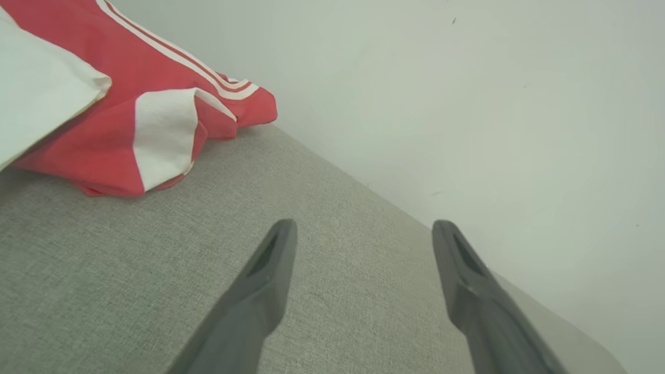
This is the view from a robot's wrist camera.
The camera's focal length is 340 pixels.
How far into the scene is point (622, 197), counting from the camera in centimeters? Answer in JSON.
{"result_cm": 62.6}

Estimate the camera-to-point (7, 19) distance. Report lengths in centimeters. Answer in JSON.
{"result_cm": 20.8}

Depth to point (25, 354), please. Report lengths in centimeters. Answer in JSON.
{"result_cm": 14.6}

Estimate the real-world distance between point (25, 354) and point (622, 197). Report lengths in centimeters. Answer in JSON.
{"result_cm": 86.6}

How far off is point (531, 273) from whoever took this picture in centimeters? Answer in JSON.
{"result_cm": 71.5}

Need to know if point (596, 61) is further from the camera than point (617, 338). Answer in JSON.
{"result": false}

